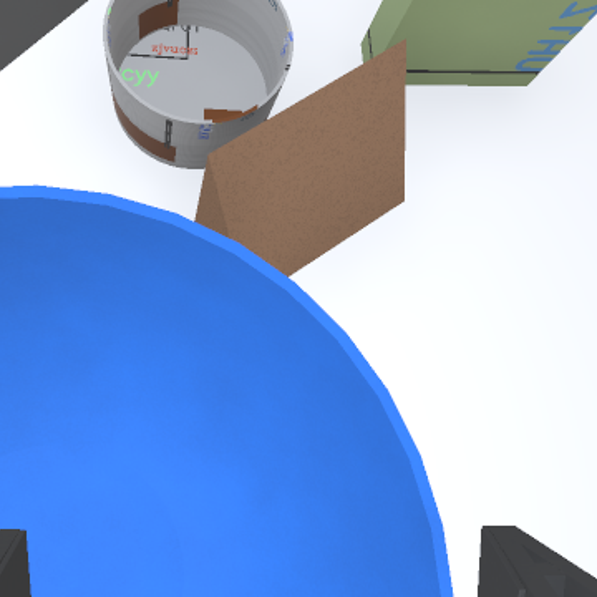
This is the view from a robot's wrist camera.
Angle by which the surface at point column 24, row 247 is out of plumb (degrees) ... 22
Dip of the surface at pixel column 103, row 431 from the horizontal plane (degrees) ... 16
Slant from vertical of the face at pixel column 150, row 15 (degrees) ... 3
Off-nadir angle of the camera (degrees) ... 18
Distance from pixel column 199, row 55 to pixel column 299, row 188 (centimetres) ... 7.3
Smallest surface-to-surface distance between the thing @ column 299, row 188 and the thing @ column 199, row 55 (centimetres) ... 1.1
